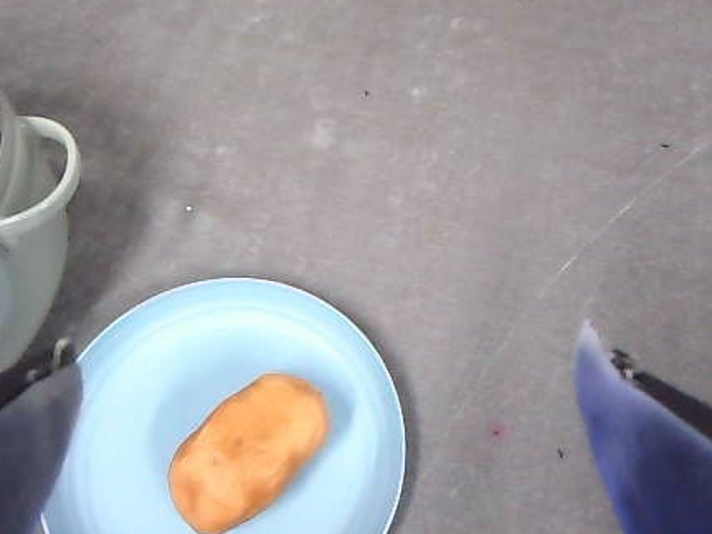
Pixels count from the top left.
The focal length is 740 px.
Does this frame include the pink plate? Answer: no
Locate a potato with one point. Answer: x=248, y=453
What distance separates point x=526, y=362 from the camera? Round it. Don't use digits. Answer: forty-seven centimetres
